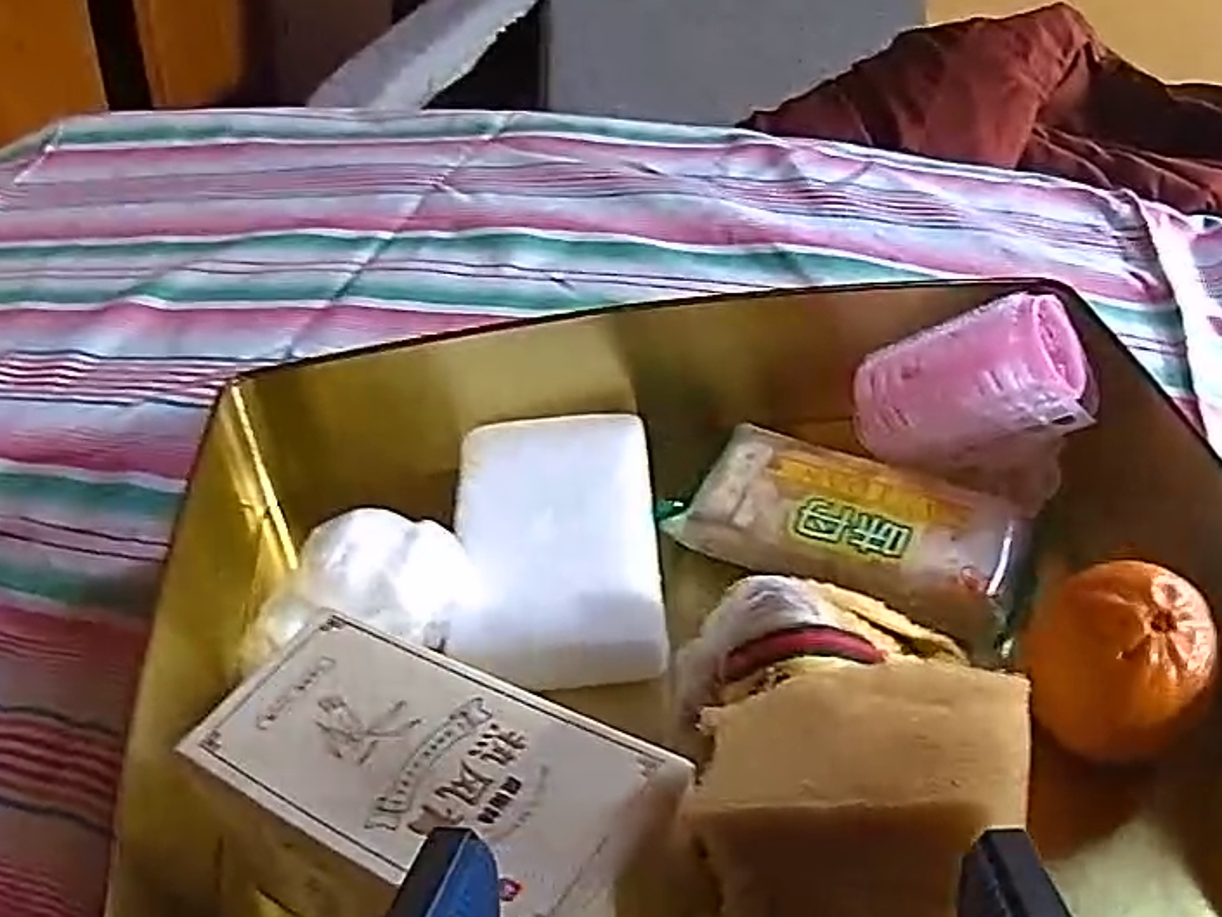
> Is a leftward move in the image the correct choice for getting from the orange @ (1125, 659) to the tan sponge?
yes
> Which way should a wrist camera swing, right or left, to re-center its view from the white block @ (560, 550) to the snack packet @ (853, 534)?
right
> Does the tan sponge fall short of being as close to the camera as the white block @ (560, 550)?
no
> For someone standing across from the camera and looking straight back at it, is the snack packet @ (853, 534) to the left or right of the orange @ (1125, 659)?
right
> Sorting the white block @ (560, 550) and the tan sponge by pixel x in ascending order, which comes first, the tan sponge or the white block @ (560, 550)?
the white block
> Assuming they are the same real size, which would fill less of this camera's frame, the pink hair roller or the tan sponge?
the pink hair roller
